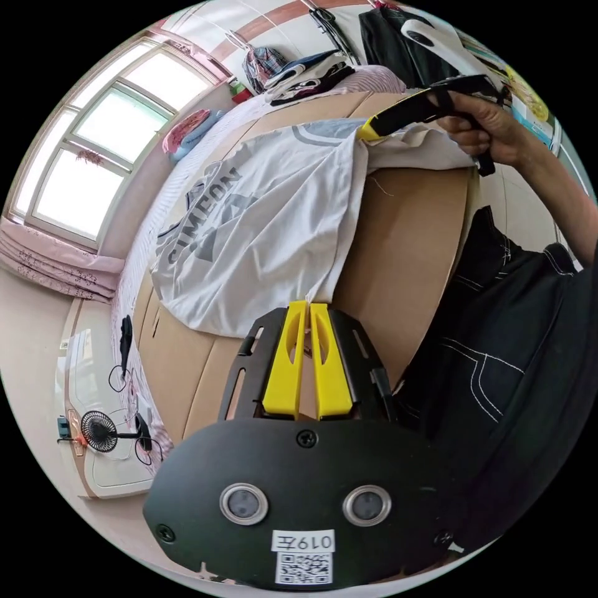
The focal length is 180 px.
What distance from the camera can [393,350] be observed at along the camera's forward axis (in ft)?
0.442

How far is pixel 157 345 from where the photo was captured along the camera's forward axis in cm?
37.2

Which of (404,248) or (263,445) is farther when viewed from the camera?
(404,248)

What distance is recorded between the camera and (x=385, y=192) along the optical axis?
0.162 m

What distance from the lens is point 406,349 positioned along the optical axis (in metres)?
0.131

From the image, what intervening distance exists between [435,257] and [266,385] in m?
0.168

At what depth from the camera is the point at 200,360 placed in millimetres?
250

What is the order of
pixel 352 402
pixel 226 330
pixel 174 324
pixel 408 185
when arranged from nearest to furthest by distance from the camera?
pixel 352 402
pixel 408 185
pixel 226 330
pixel 174 324

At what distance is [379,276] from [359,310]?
3.7 centimetres

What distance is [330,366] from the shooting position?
0.079m

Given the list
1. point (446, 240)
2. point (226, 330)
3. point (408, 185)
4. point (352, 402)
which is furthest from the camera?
point (226, 330)

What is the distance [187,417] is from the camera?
0.849 feet

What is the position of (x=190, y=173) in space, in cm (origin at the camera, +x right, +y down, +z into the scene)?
(-62.3, -73.1, 70.5)

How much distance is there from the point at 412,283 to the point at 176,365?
16.44 inches

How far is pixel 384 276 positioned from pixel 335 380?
115mm

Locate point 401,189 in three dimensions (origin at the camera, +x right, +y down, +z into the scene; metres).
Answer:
(0.114, -0.129, 0.154)

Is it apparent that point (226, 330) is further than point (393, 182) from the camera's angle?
Yes

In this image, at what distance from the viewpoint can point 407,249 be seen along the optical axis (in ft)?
0.466

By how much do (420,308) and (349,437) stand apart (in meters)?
0.127

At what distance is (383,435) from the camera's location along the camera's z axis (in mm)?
45

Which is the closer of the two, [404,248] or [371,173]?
[404,248]

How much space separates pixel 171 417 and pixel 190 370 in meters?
0.190

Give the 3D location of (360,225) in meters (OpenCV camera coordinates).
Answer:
(0.063, -0.082, 0.170)
